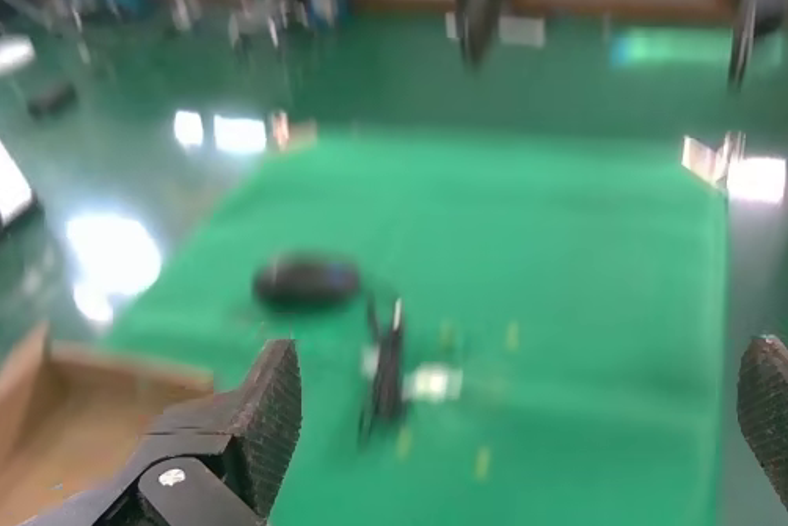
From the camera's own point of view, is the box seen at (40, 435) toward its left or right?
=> left
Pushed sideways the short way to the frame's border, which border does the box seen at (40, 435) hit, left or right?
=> left
